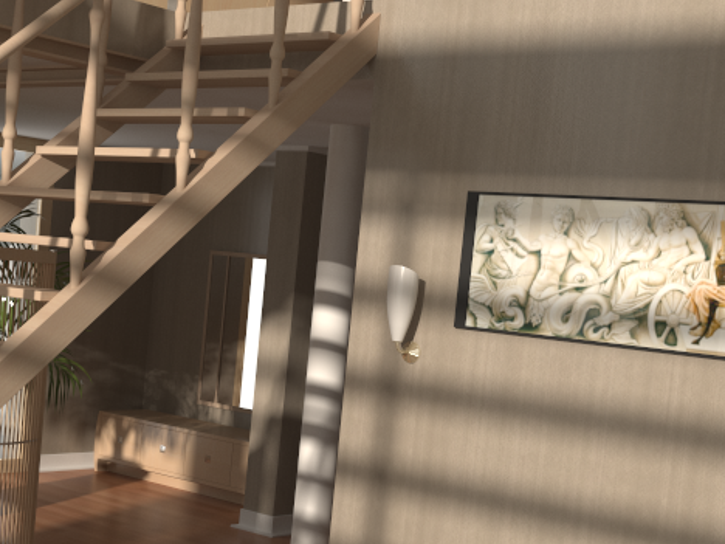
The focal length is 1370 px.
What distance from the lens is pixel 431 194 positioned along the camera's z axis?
5088mm

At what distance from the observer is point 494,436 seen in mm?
4862

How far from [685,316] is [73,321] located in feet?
6.33

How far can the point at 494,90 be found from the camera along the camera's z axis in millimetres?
4954

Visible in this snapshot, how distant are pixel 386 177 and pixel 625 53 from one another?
3.33ft

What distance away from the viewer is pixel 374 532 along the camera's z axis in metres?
5.15

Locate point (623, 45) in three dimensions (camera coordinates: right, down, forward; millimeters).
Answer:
(850, -737, 4663)

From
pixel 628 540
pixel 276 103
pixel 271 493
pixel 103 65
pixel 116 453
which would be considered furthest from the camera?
pixel 116 453

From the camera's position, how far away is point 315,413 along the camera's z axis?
698cm

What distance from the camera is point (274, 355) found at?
334 inches

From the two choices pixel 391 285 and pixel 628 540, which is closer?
pixel 628 540

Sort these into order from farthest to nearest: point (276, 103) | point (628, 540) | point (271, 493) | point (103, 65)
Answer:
point (271, 493) → point (103, 65) → point (276, 103) → point (628, 540)

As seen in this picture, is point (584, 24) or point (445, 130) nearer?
point (584, 24)

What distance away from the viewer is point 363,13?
17.5 ft

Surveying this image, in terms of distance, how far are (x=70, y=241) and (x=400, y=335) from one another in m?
1.28

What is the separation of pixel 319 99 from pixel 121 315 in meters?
5.75

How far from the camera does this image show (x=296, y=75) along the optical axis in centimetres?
503

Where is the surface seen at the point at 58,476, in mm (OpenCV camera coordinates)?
(-2200, 1475, 9732)

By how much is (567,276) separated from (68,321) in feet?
5.54

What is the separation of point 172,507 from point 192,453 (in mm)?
625

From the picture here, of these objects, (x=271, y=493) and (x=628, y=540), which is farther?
(x=271, y=493)

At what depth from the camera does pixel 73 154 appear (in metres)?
5.04

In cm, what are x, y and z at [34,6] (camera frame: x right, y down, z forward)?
(-126, -102, 530)
